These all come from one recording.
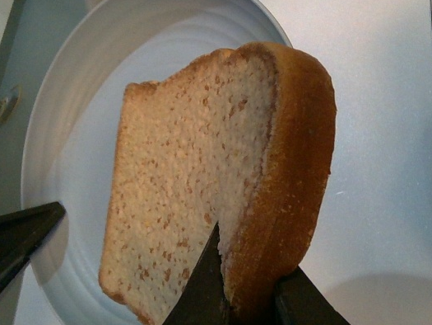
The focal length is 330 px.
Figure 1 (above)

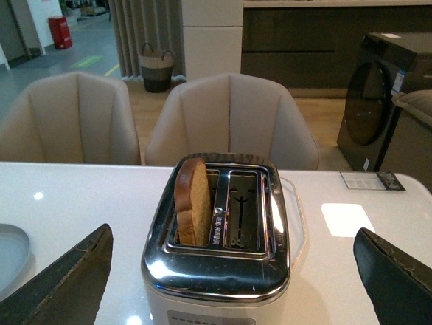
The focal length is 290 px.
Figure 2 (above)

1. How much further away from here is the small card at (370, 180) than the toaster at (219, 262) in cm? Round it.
45 centimeters
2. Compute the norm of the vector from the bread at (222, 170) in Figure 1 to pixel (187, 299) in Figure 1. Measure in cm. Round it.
4 centimeters
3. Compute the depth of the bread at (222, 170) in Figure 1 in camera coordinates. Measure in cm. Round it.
10 centimeters
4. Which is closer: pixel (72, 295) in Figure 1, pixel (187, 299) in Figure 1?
pixel (187, 299) in Figure 1
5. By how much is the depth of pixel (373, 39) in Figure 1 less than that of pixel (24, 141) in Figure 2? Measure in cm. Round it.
50 centimeters
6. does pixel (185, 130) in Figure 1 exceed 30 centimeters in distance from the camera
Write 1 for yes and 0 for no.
0
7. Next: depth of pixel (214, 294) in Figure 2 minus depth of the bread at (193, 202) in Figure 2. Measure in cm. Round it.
-7 centimeters
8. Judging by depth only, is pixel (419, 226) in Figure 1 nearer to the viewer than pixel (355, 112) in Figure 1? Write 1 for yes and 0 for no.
1
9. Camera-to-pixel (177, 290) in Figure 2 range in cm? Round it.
27 centimeters
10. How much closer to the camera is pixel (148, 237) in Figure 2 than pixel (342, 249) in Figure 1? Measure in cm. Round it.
5 centimeters
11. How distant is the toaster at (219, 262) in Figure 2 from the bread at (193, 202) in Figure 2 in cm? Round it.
7 centimeters
